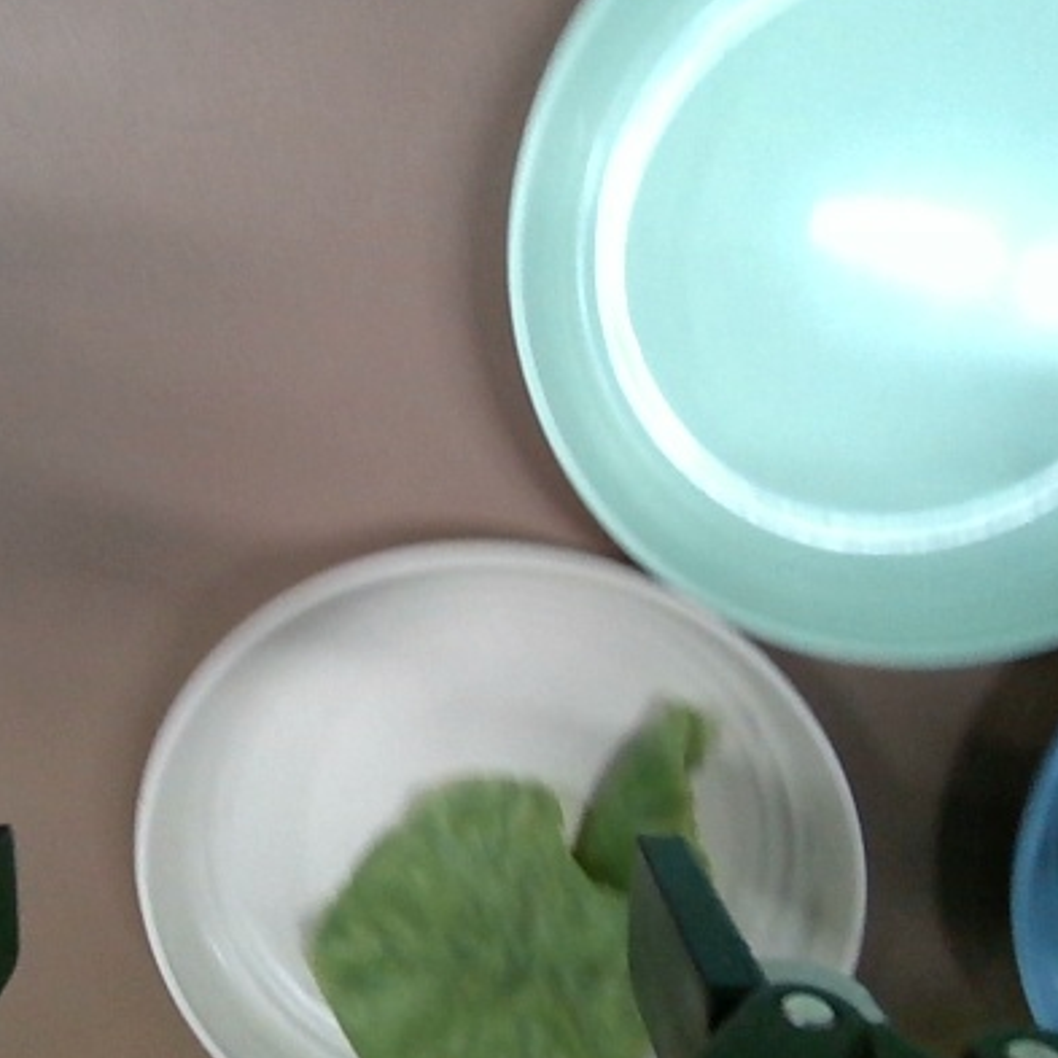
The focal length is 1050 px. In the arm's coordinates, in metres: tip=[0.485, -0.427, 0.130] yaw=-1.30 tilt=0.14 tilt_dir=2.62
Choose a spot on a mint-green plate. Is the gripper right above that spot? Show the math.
Mint-green plate: at (876, 262)
Going straight down, the gripper lands at: (398, 632)
Offset right in the picture ~ 0.120 m
Offset up in the picture ~ 0.097 m
Picture right, in the arm's axes = (cos(yaw), sin(yaw)) = (cos(-1.30), sin(-1.30)) = (0.267, -0.964)
Picture up, in the arm's axes = (-sin(yaw), cos(yaw)) = (0.964, 0.267)
Move = offset right * picture right + offset up * picture up = 0.120 * (0.267, -0.964) + 0.097 * (0.964, 0.267) = (0.126, -0.090) m
New position = tip + move = (0.485, -0.427) + (0.126, -0.090) = (0.611, -0.517) m
Length of the move = sqrt(0.126**2 + (-0.090)**2) = 0.155 m
Lined up (within 0.02 m)? 0.155 >= 0.02, so no
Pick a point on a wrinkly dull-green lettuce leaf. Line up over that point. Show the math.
Wrinkly dull-green lettuce leaf: at (469, 957)
Going straight down, the gripper lands at: (398, 632)
Offset right in the picture ~ 0.019 m
Offset up in the picture ~ -0.100 m
Picture right, in the arm's axes = (cos(yaw), sin(yaw)) = (cos(-1.30), sin(-1.30)) = (0.267, -0.964)
Picture up, in the arm's axes = (-sin(yaw), cos(yaw)) = (0.964, 0.267)
Move = offset right * picture right + offset up * picture up = 0.019 * (0.267, -0.964) + (-0.100) * (0.964, 0.267) = (-0.091, -0.045) m
New position = tip + move = (0.485, -0.427) + (-0.091, -0.045) = (0.394, -0.472) m
Length of the move = sqrt((-0.091)**2 + (-0.045)**2) = 0.102 m
Already lined up (within 0.02 m)? 0.102 >= 0.02, so no
